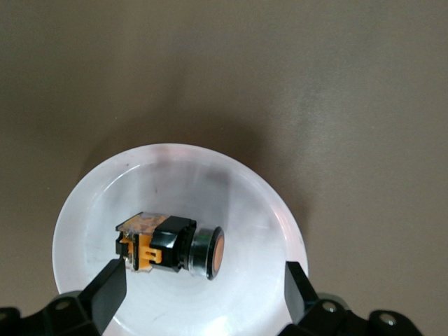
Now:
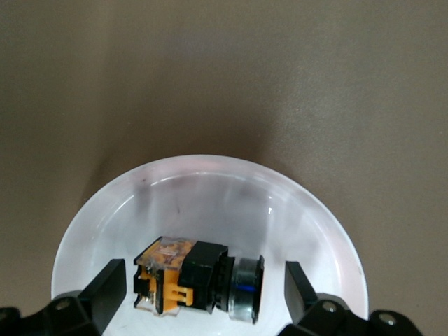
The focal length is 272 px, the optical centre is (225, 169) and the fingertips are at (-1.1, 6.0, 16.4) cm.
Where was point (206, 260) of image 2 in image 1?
[173, 229]
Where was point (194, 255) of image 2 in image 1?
[165, 225]
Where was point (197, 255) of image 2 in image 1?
[167, 225]
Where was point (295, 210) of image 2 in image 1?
[251, 192]
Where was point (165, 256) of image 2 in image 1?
[142, 225]
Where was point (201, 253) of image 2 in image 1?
[171, 224]
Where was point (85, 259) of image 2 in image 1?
[80, 230]
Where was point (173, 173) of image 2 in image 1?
[151, 159]
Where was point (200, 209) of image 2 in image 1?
[174, 189]
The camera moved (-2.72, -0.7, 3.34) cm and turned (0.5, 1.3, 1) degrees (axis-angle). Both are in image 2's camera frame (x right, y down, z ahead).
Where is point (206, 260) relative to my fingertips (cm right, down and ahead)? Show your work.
In image 1: (173, 229)
Lens distortion: small
With the camera's turn undone = (173, 229) rotated by (-0.5, -1.3, -1) degrees = (168, 233)
Parallax in x = 168 - 206 = -38 px
Pixels from centre = 168 - 225 = -57 px
Depth = (focal length * move right - pixels from centre * move ahead) / parallax = (272 * (-2.72) - (-57) * 3.34) / (-38) = (-739.84 - (-190.38)) / (-38) = -549.46 / (-38) = 14.5 cm
Right of the camera = (x - centre x) * depth / focal length = (206 - 225) * 14.5 / 272 = -1.0 cm
Down from the camera = (y - centre y) * depth / focal length = (260 - 169) * 14.5 / 272 = 4.9 cm
Offset = (right, down, depth) - fingertips = (-1.0, 4.9, 14.5) - (-1.1, 6.0, 16.4) = (0.1, -1.1, -1.9) cm
Is that point where the fingertips would close? maybe
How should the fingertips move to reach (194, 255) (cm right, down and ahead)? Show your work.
In image 1: (165, 225)
Lens distortion: small
With the camera's turn undone = (165, 225) rotated by (-0.5, -1.3, -1) degrees = (159, 229)
Parallax in x = 159 - 194 = -35 px
Pixels from centre = 159 - 225 = -66 px
Depth = (focal length * move right - pixels from centre * move ahead) / parallax = (272 * (-2.72) - (-66) * 3.34) / (-35) = (-739.84 - (-220.44)) / (-35) = -519.4 / (-35) = 14.8 cm
Right of the camera = (x - centre x) * depth / focal length = (194 - 225) * 14.8 / 272 = -1.7 cm
Down from the camera = (y - centre y) * depth / focal length = (255 - 169) * 14.8 / 272 = 4.7 cm
Offset = (right, down, depth) - fingertips = (-1.7, 4.7, 14.8) - (-1.1, 6.0, 16.4) = (-0.6, -1.3, -1.6) cm
Is that point where the fingertips would close? maybe
